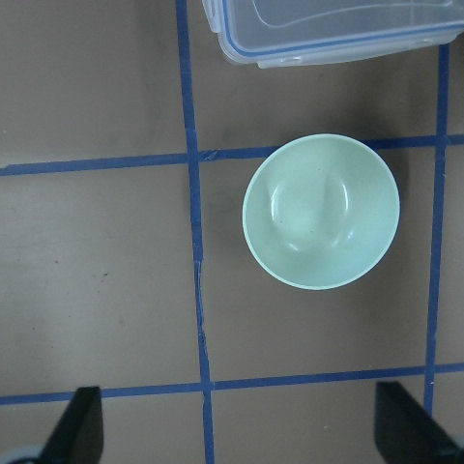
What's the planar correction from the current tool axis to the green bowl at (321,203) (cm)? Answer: You'd move 10.4 cm right and 5.4 cm up.
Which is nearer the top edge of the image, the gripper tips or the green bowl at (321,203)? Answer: The green bowl at (321,203) is nearer the top of the image than the gripper tips.
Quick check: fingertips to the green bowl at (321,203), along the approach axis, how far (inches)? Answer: 11.3 in ahead.
